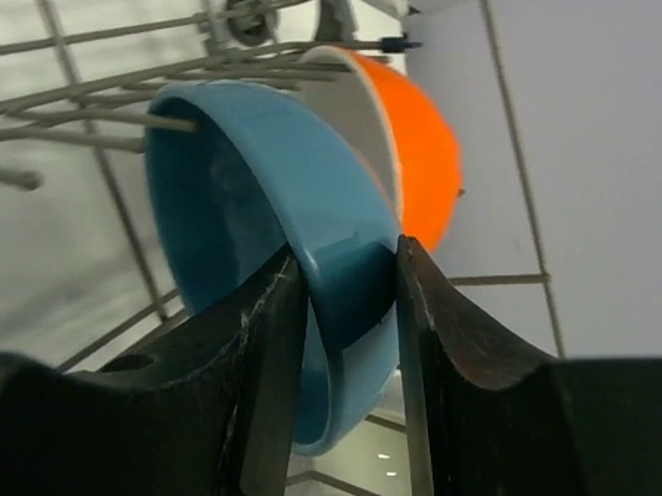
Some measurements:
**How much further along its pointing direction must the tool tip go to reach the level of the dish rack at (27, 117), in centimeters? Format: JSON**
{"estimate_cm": 8.9}

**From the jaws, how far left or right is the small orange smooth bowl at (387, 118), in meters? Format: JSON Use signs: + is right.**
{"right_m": 0.012}

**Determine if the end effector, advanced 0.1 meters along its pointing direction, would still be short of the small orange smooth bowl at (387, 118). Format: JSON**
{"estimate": false}

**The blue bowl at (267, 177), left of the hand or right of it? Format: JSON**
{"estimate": "left"}

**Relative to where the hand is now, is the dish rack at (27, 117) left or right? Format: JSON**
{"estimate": "left"}

